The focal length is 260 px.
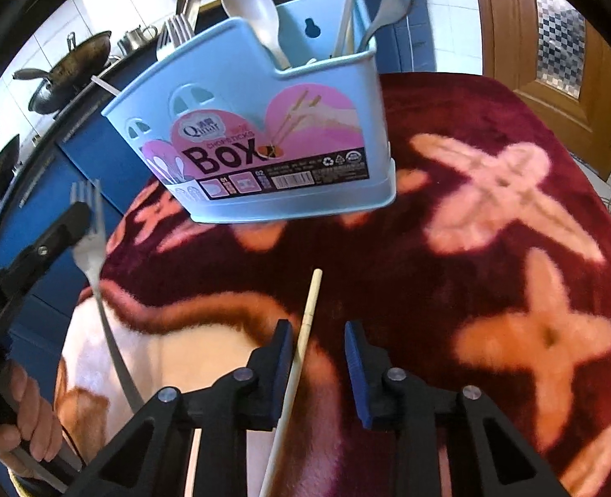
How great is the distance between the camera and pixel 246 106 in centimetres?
11.3

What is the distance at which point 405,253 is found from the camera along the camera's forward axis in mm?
134

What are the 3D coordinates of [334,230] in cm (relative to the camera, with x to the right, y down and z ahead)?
(1.8, -1.2, 15.9)

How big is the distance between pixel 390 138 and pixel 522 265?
0.156m

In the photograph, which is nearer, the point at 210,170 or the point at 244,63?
the point at 244,63

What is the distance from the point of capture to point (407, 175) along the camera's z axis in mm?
172

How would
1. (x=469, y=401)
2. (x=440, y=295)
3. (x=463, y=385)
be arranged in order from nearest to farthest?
(x=469, y=401) < (x=463, y=385) < (x=440, y=295)

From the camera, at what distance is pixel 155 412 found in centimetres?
5.6

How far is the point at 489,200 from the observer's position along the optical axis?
13.7cm

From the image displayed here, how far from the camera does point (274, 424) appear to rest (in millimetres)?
65

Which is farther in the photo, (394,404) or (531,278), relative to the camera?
(531,278)

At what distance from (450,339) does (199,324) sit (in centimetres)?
14.3

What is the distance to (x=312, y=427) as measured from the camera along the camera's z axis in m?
0.096

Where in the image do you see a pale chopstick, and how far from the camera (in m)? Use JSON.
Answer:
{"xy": [303, 348], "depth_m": 0.116}

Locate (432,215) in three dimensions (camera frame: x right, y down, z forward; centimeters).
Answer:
(7.9, -2.2, 14.4)

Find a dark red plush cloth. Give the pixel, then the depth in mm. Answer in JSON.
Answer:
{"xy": [481, 265], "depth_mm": 113}

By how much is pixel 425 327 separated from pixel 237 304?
0.105 m

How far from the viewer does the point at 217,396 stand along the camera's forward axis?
66mm

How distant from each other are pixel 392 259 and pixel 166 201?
268 mm

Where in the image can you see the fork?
(93,240)
